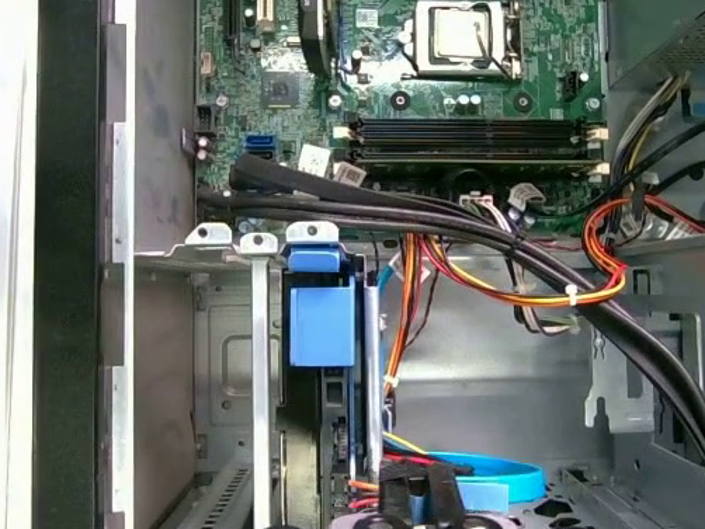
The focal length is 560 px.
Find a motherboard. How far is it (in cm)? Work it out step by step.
Pixel: (420, 58)
Edge pixels: (195, 68), (600, 68)
Size in pixels = 600 − 195 = 405 px
Actual size ≈ 24.5 cm
Depth = focal length × actual size / size in pixels = 560 × 24.5 / 405 = 33.9 cm
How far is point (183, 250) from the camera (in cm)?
19.2
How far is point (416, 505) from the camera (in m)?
0.14
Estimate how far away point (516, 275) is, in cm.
28.1
